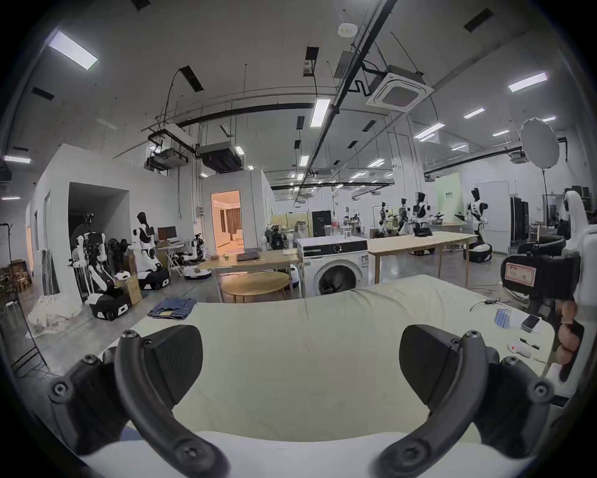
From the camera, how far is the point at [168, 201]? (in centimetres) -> It's 466.4 centimetres away.
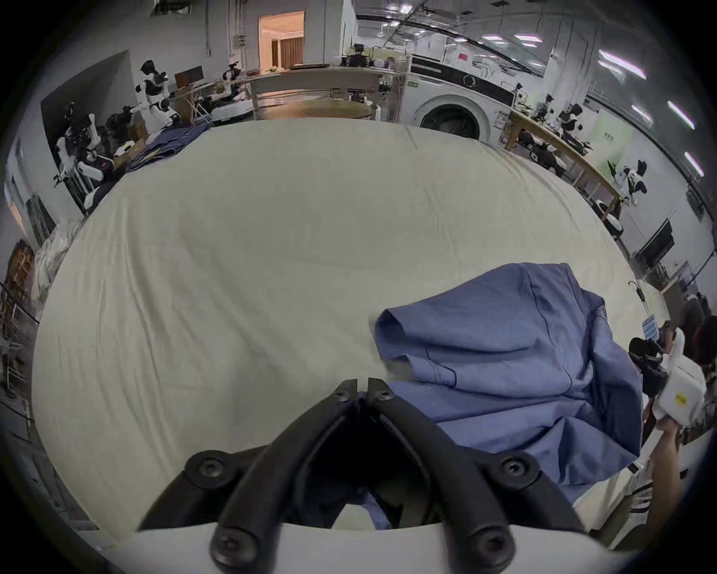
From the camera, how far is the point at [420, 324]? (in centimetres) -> It's 17.3 centimetres away.
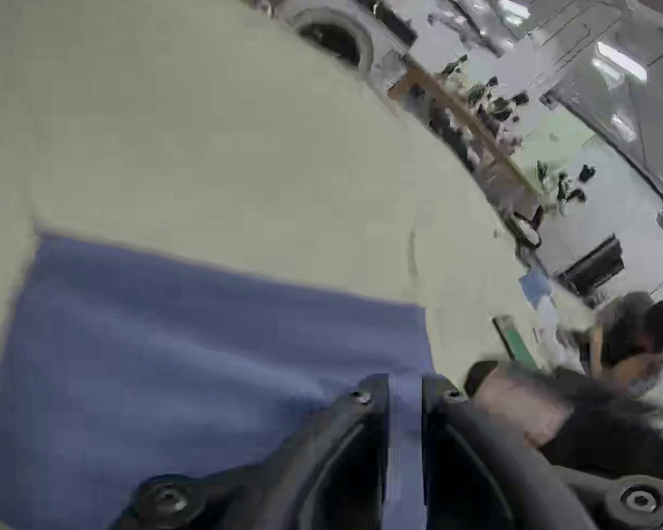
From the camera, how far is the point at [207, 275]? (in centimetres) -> It's 20.0 centimetres away.
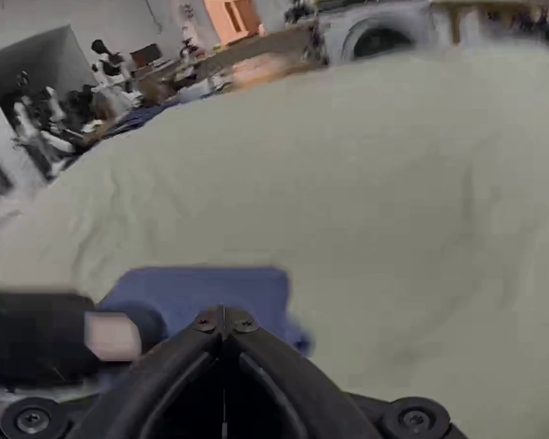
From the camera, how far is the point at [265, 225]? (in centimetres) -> It's 33.3 centimetres away.
